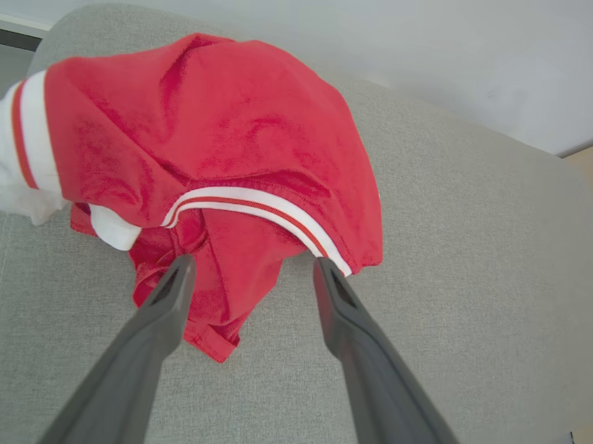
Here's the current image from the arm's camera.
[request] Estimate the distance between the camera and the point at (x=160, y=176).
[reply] About 13.0 centimetres.
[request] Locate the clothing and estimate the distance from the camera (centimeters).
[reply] (x=209, y=135), 14.2 centimetres
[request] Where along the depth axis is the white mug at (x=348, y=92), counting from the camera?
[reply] I don't see any white mug in this image.
